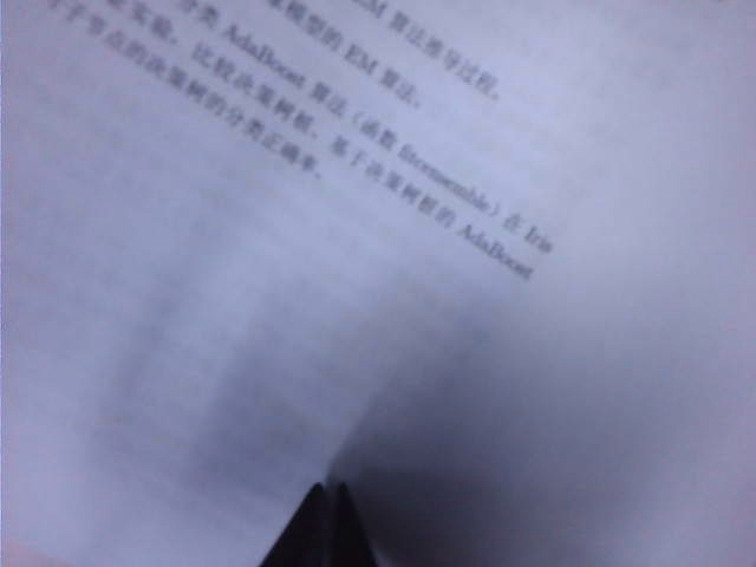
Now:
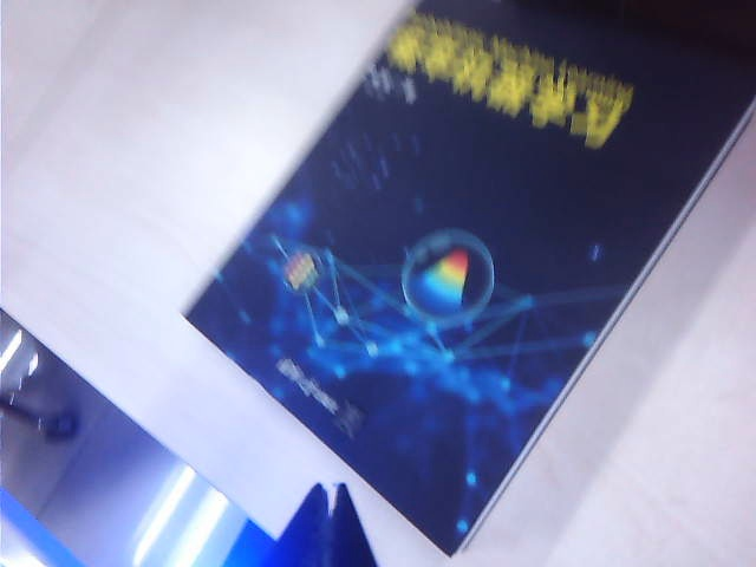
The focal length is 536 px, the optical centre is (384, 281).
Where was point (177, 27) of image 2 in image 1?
out of view
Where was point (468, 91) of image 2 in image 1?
out of view
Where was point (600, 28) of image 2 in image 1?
out of view
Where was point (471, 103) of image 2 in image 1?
out of view
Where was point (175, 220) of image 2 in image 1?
out of view
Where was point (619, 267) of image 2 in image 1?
out of view
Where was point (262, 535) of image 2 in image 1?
out of view
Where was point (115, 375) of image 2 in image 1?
out of view
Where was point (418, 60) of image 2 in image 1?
out of view
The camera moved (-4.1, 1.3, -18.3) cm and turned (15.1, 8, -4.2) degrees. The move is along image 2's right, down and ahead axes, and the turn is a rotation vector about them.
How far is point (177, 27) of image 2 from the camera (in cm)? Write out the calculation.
Match in image 1: out of view, so can't triangulate
Depth: about 42.6 cm
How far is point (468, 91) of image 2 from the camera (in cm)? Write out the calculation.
Match in image 1: out of view, so can't triangulate
Depth: about 30.2 cm
